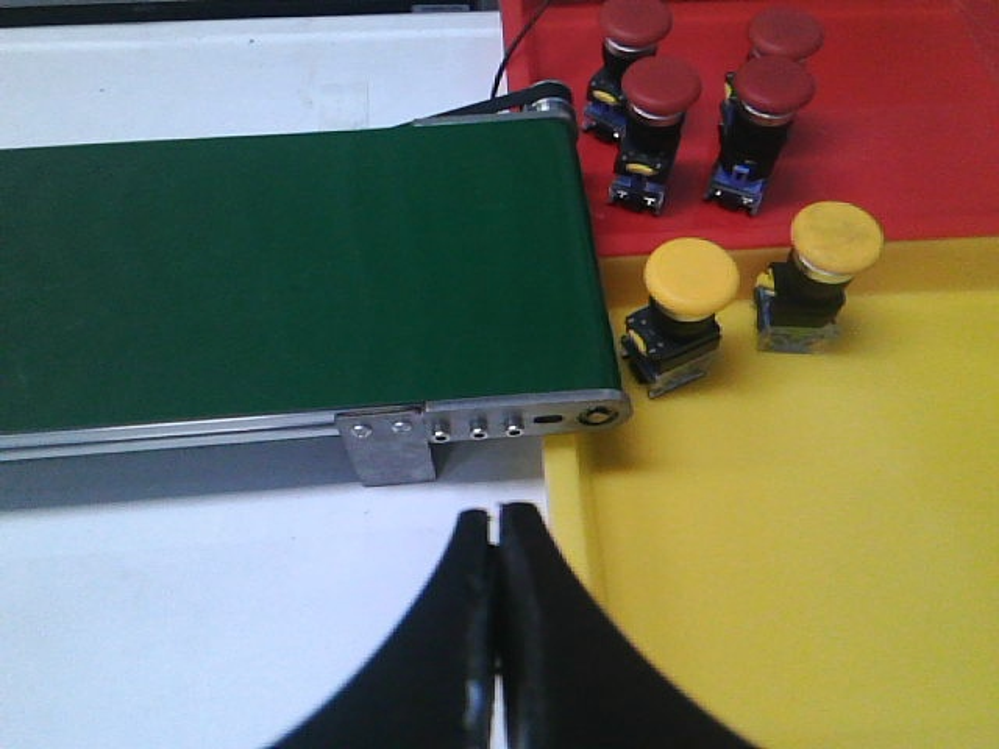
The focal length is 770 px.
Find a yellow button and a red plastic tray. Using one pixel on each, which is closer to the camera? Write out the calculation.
Yellow button: pixel (692, 276), depth ~ 30.9 cm
Red plastic tray: pixel (896, 139), depth ~ 45.6 cm
Compare the depths: 30.9 < 45.6
Closer: yellow button
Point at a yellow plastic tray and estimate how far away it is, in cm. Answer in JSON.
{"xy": [785, 523], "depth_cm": 33.5}
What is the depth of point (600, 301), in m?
0.316
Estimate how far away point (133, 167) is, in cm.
35.2
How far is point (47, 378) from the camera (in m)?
0.296
